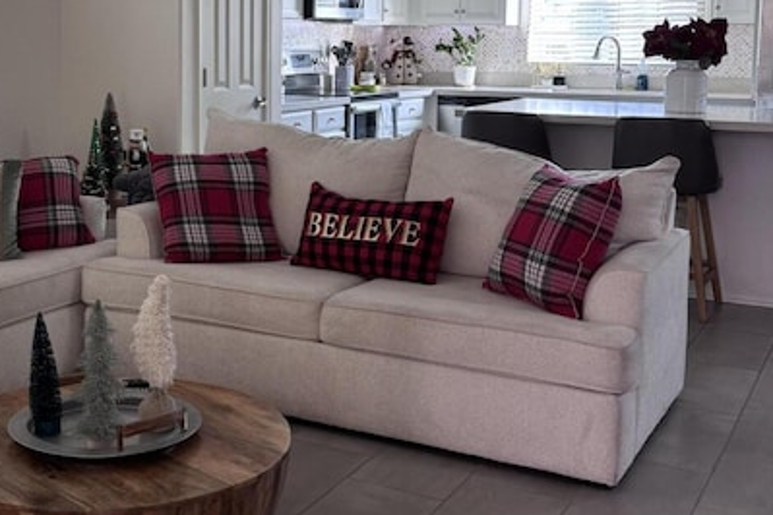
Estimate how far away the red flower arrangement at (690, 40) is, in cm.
516.0
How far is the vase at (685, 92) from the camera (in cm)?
535.5
